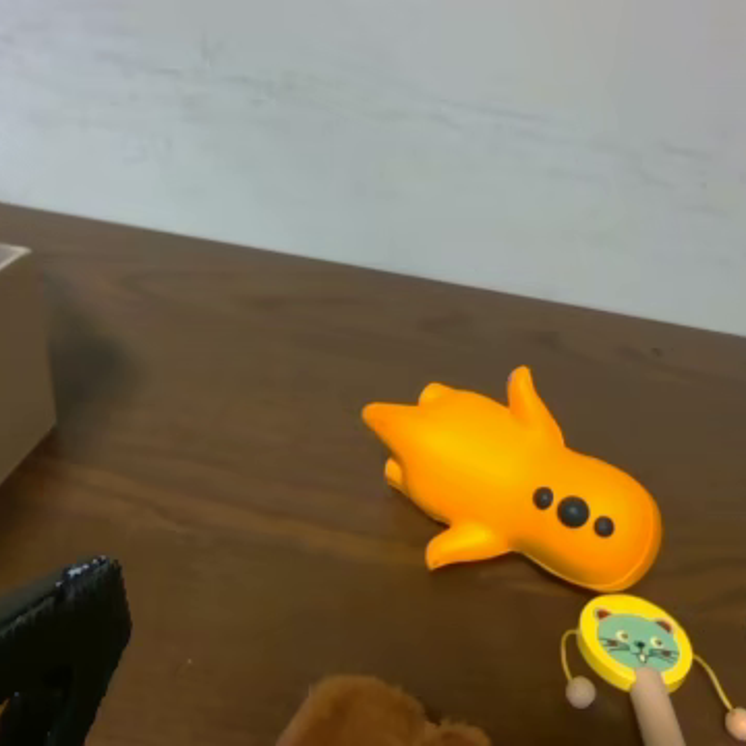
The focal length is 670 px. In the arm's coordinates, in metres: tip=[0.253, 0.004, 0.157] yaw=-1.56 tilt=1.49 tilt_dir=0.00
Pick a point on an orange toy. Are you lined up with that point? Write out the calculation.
Orange toy: at (527, 498)
Spot straight below the gripper: below the picture
Gap right in the picture ≈ 0.054 m
Gap up in the picture ≈ 0.171 m
Picture right, in the arm's axes = (cos(yaw), sin(yaw)) = (cos(-1.56), sin(-1.56)) = (0.011, -1.000)
Picture up, in the arm's axes = (-sin(yaw), cos(yaw)) = (1.000, 0.011)
Move = gap right · picture right + gap up · picture up = 0.054 · (0.011, -1.000) + 0.171 · (1.000, 0.011) = (0.172, -0.052) m
New position = tip + move = (0.253, 0.004) + (0.172, -0.052) = (0.425, -0.048) m
Distance to move = √(0.172² + (-0.052)²) = 0.180 m
Lined up (within 0.02 m)? 0.180 ≥ 0.02, so no
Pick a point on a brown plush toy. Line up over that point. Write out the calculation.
Brown plush toy: at (355, 713)
Spot straight below the gripper: below the picture
Gap right in the picture ≈ -0.011 m
Gap up in the picture ≈ 0.056 m
Picture right, in the arm's axes = (cos(yaw), sin(yaw)) = (cos(-1.56), sin(-1.56)) = (0.011, -1.000)
Picture up, in the arm's axes = (-sin(yaw), cos(yaw)) = (1.000, 0.011)
Move = gap right · picture right + gap up · picture up = -0.011 · (0.011, -1.000) + 0.056 · (1.000, 0.011) = (0.056, 0.012) m
New position = tip + move = (0.253, 0.004) + (0.056, 0.012) = (0.309, 0.016) m
Distance to move = √(0.056² + 0.012²) = 0.057 m
Lined up before the move (within 0.02 m)? 0.057 ≥ 0.02, so no
